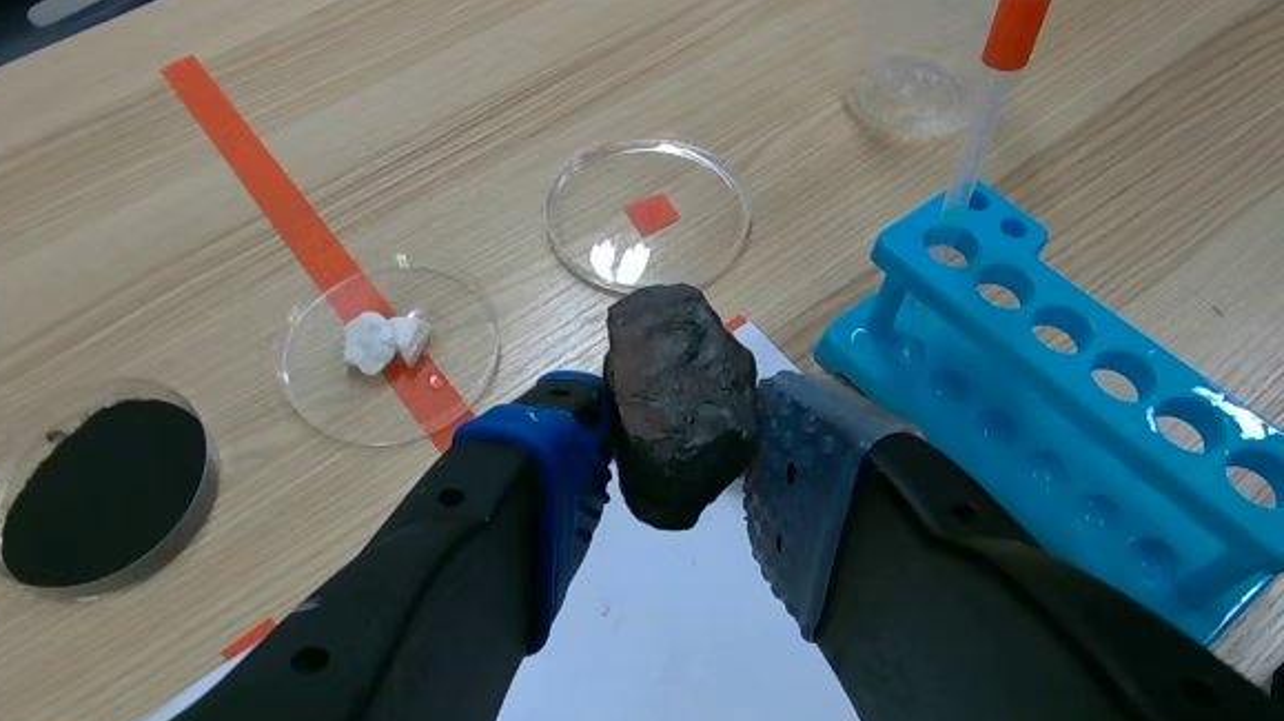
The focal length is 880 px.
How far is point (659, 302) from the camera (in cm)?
15.1
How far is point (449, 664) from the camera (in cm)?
9.3
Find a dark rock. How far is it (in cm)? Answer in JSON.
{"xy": [679, 400], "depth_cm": 14.0}
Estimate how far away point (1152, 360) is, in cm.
25.6
